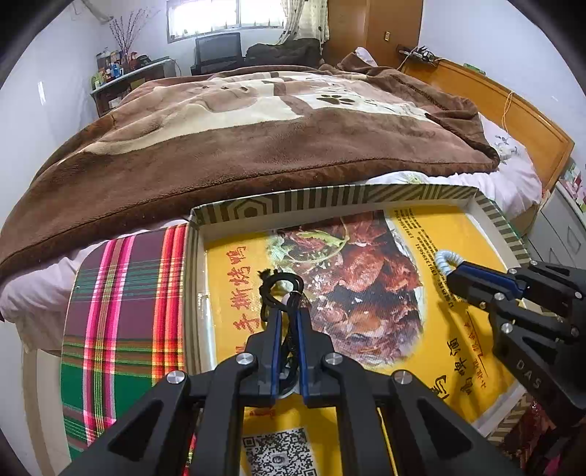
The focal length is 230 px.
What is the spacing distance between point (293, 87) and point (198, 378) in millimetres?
953

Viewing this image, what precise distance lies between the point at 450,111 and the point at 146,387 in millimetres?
1219

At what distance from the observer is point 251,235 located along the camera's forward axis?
0.186 meters

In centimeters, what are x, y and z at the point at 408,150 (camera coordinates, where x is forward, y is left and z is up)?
(44.0, -27.8, 25.3)

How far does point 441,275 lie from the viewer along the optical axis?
0.165 metres

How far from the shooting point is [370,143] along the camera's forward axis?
0.422 meters

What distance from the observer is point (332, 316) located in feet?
0.475

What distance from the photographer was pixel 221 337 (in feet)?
0.445

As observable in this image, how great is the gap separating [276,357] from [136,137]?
1.751ft

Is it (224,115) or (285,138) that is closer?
(285,138)

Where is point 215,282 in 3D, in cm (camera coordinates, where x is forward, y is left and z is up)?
(16.0, 5.6, -1.9)

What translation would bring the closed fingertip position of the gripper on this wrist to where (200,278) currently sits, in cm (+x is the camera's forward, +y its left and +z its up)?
(2.1, 6.5, 1.9)

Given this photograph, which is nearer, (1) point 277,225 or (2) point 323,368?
(2) point 323,368

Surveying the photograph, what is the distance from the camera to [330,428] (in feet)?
0.333

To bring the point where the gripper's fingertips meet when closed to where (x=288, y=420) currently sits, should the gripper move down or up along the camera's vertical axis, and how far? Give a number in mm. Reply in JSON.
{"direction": "down", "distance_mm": 60}

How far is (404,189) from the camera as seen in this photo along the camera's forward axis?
193 millimetres

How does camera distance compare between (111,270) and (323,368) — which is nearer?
(323,368)

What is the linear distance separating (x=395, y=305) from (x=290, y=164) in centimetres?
26.5

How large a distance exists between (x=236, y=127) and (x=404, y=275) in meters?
0.445

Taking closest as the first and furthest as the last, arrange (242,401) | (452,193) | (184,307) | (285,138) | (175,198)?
(242,401)
(184,307)
(452,193)
(175,198)
(285,138)

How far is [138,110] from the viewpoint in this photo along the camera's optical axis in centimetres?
45.4

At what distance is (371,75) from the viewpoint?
105.4 cm

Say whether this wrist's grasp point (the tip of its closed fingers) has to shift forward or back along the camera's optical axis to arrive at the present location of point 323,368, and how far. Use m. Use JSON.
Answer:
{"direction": "back", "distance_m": 0.060}

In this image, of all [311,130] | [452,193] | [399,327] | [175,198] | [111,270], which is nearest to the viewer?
[399,327]

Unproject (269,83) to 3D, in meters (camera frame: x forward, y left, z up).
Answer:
(0.703, 0.087, 0.694)

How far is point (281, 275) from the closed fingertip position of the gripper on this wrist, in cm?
3.2

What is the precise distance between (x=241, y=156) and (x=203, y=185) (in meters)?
0.100
